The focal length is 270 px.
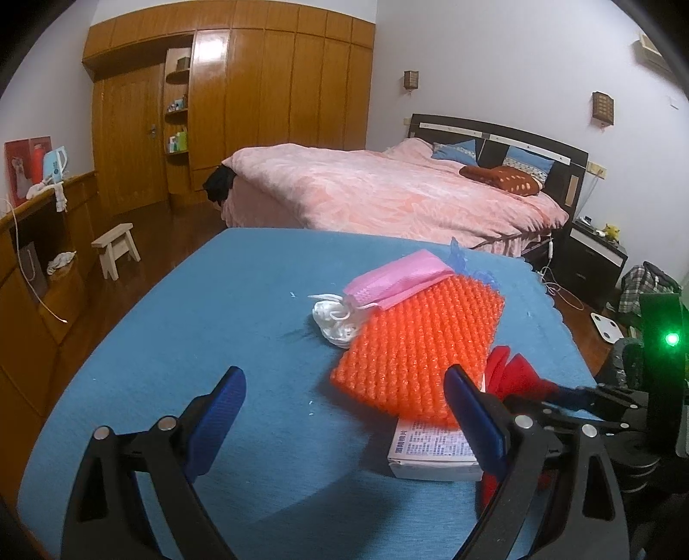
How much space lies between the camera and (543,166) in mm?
1410

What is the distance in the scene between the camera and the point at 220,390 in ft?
0.281

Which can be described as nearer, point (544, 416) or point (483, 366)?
point (544, 416)

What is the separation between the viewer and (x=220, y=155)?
7.690ft

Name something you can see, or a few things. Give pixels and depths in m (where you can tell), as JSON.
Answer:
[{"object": "orange bubble-wrap sheet", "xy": [418, 340], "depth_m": 0.172}, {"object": "white alcohol-pad box", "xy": [431, 452], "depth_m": 0.126}, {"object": "low desk", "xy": [39, 241]}, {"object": "red bag", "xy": [513, 371], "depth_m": 0.187}, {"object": "pink cover", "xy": [388, 190], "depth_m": 0.661}, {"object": "white crumpled wad", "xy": [336, 321], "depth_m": 0.226}]

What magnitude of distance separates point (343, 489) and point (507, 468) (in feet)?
0.381

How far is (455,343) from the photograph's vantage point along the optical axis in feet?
0.547

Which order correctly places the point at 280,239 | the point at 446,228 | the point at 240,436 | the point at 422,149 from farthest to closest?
the point at 422,149 > the point at 446,228 > the point at 280,239 > the point at 240,436

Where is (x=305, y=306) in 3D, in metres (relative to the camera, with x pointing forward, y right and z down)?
(0.283, -0.042, 0.014)

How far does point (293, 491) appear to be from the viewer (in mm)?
126

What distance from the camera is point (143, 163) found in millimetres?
2172

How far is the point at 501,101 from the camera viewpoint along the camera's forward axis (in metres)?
1.573

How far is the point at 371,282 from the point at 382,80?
3653 mm

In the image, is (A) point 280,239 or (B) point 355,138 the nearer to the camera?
(A) point 280,239

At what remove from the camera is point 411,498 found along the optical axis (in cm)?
12.5

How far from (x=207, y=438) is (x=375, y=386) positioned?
0.350 ft

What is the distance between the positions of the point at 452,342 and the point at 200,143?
300.5 cm

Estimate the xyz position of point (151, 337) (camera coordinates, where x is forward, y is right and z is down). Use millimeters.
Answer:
(216, -199, 45)
